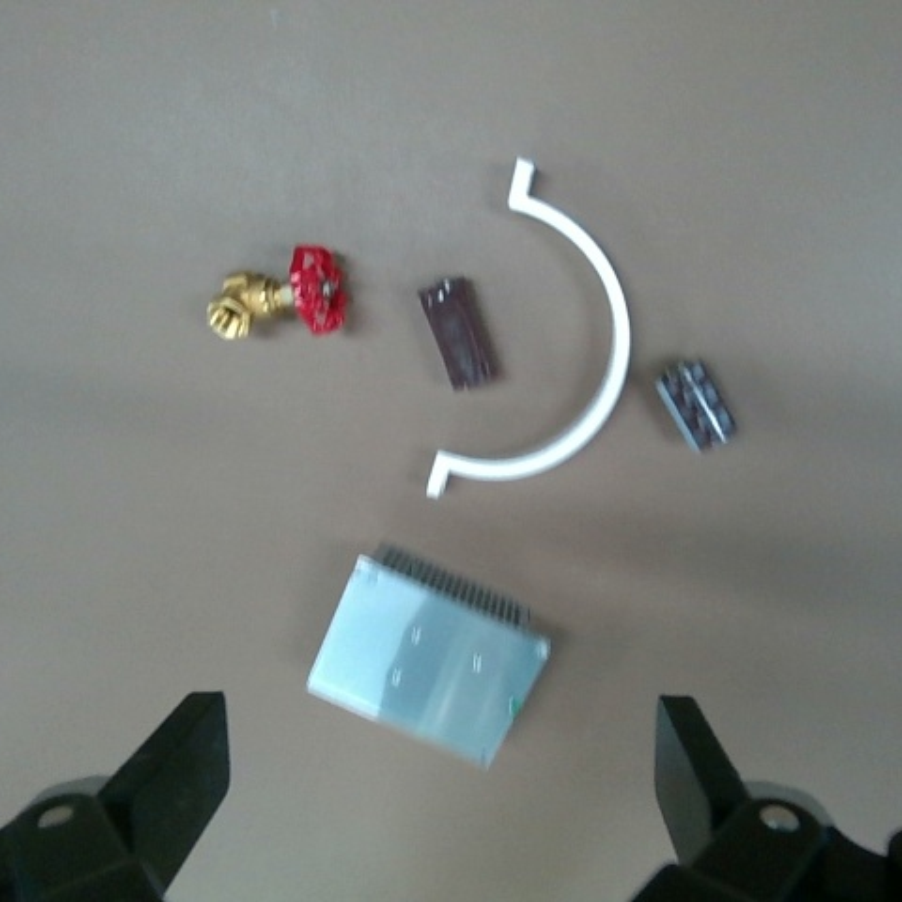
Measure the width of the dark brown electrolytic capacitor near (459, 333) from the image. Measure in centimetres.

3.0 centimetres

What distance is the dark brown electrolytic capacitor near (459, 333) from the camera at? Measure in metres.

0.429 metres

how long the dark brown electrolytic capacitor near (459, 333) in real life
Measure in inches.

2.6 inches

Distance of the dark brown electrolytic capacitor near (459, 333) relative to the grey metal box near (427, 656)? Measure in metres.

0.201 metres

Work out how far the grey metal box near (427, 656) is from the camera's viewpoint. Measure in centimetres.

45.6 centimetres

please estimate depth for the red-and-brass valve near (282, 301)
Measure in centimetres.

41.7 centimetres

